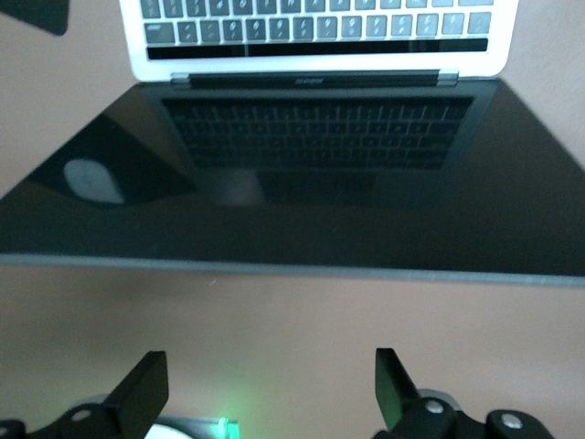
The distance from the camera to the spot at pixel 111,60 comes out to 31 cm.
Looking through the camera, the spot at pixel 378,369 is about 14 cm away.
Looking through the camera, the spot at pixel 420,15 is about 26 cm away.
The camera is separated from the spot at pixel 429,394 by 40 cm.
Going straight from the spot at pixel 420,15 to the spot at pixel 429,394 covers 39 cm.
